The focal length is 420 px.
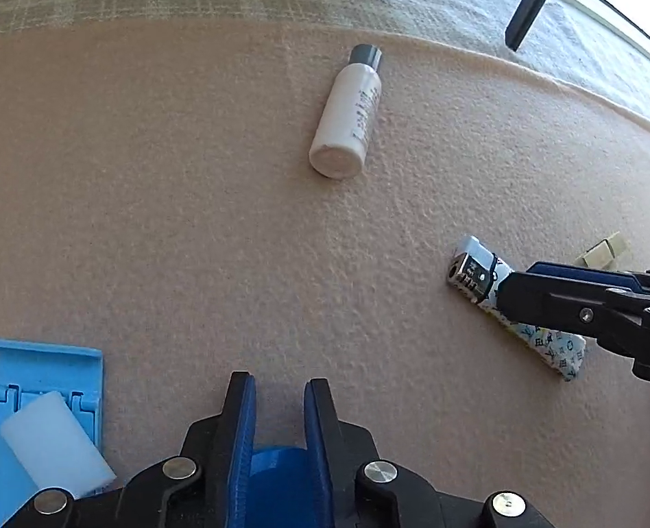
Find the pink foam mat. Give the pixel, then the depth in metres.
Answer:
(140,235), 0.141 metres

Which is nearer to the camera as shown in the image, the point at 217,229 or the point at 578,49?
the point at 217,229

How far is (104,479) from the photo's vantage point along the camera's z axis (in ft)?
0.329

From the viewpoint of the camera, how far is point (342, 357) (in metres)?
0.151

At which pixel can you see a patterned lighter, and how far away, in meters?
(476, 276), 0.172 meters

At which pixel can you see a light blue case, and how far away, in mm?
(9, 472), 96 mm

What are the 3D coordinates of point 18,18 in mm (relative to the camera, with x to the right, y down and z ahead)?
(-156, -133, 152)

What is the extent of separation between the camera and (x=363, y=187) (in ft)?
0.585

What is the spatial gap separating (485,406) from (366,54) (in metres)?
0.169

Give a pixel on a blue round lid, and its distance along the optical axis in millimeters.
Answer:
[271, 523], 102 millimeters

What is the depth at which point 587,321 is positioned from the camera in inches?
5.35

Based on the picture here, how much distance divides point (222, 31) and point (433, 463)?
0.217 metres

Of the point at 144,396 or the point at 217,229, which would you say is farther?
the point at 217,229

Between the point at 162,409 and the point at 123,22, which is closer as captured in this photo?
the point at 162,409

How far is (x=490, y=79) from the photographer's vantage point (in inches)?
9.60

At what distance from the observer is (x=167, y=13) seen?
0.181m

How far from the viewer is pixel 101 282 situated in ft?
0.429

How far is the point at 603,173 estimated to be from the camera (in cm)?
26.5

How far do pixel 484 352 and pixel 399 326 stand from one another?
0.044 m

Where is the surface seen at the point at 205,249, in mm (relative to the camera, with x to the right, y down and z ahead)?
(-42, -5, 147)

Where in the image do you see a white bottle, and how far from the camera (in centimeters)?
(346, 118), 16.3 centimeters

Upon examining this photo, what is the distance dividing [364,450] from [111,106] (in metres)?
0.158
